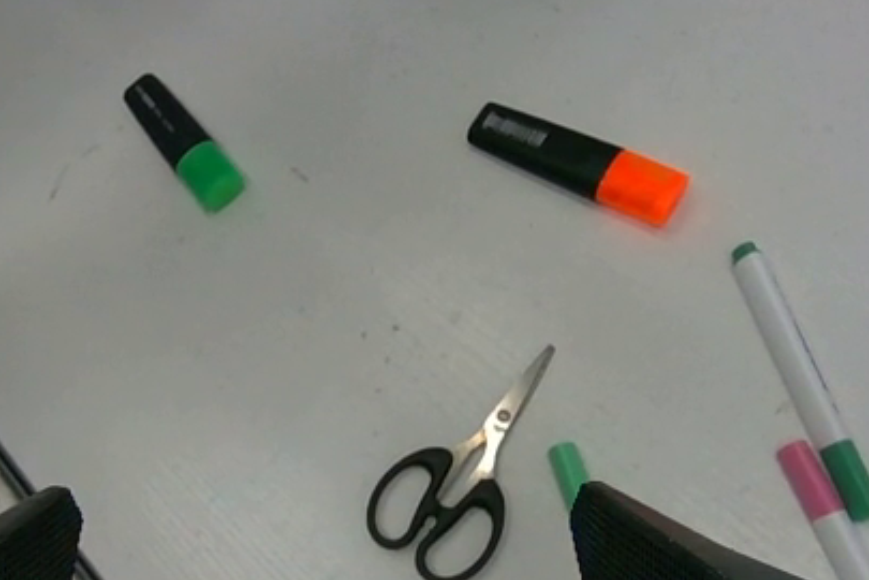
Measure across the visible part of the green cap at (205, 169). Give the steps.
True size ≈ 3.6 cm
Edges: (190, 150), (231, 202)
Size in the image = √((231 - 190)² + (202 - 150)²) = 66 px
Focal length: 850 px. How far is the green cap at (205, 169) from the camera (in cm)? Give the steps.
Depth = focal length · true size / size in the image = 850 · 3.6 / 66 = 46.4 cm
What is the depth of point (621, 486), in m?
0.354
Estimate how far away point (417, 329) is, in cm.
40.2
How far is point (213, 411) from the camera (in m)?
0.422
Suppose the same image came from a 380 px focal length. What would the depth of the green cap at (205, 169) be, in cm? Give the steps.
Depth = focal length · true size / size in the image = 380 · 3.6 / 66 = 20.7 cm
